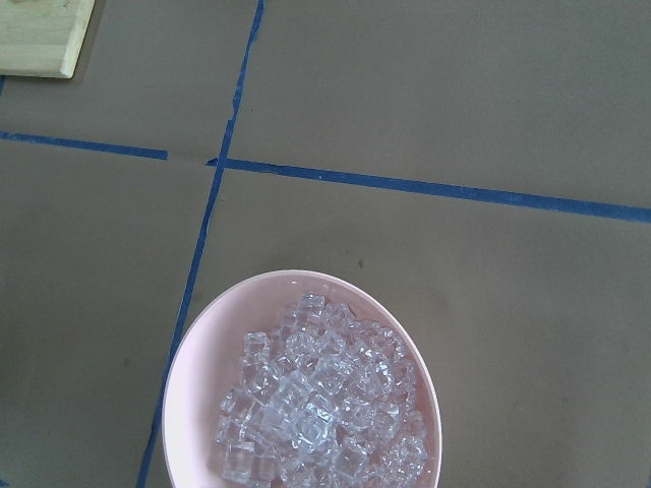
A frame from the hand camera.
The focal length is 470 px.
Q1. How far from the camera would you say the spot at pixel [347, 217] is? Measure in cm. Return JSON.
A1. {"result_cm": 42}

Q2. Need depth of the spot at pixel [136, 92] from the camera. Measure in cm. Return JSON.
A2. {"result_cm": 55}

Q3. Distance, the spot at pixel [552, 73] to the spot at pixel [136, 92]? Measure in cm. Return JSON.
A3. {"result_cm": 44}

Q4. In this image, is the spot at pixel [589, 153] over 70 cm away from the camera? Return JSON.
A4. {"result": false}

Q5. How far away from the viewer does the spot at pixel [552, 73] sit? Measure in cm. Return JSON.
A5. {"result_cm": 38}

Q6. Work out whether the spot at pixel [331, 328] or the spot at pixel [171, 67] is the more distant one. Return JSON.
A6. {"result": "spot at pixel [171, 67]"}

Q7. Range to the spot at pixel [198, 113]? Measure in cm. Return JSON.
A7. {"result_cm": 51}

